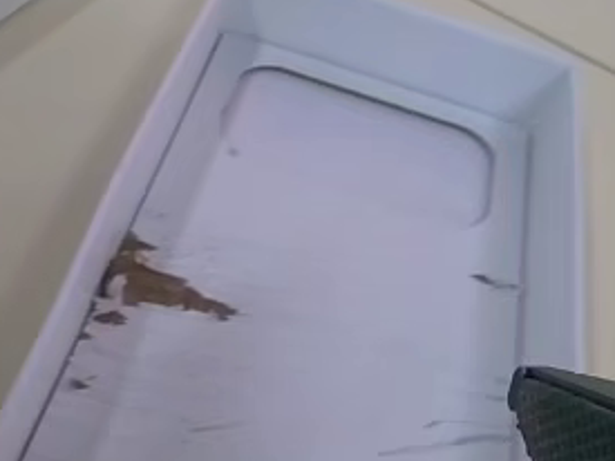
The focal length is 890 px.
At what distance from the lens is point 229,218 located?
0.704 feet

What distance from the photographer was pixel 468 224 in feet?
0.78

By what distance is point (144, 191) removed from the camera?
208mm

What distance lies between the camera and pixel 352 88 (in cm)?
26.3

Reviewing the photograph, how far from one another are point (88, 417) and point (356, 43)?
0.474 ft

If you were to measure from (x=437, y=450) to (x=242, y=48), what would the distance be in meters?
0.14

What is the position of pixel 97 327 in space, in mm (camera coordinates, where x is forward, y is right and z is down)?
(178, -43, 20)

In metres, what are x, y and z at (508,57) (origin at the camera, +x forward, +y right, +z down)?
(0.262, 0.053, -0.046)

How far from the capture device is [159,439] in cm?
16.4

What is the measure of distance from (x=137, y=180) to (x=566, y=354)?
9.9 centimetres

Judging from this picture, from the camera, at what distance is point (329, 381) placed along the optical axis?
186mm

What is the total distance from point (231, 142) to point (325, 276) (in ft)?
0.16

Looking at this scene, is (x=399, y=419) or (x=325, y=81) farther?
(x=325, y=81)

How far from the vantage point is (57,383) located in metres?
0.17

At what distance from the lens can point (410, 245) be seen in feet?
0.74

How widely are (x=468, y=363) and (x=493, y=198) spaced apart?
6.1cm

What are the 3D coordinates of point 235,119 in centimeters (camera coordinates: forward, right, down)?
(24.4, -2.0, -3.0)

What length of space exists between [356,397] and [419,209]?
6.7 cm

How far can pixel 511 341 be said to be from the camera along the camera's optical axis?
211 millimetres

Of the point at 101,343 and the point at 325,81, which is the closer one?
the point at 101,343
